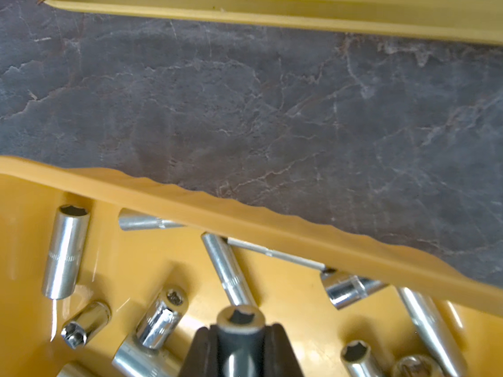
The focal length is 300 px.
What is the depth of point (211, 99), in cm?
15.2
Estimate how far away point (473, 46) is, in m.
0.124
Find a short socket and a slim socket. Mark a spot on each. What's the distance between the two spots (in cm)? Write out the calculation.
Short socket: pixel (82, 326), depth ≈ 15.9 cm
Slim socket: pixel (73, 217), depth ≈ 15.9 cm
Offset in the image plane ≈ 5.4 cm
Depth offset = 15.9 − 15.9 = 0.0 cm
Distance = √(offset in the image plane² + depth offset²) = √(5.4² + 0.0²) = 5.4 cm
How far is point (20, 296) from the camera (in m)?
0.164
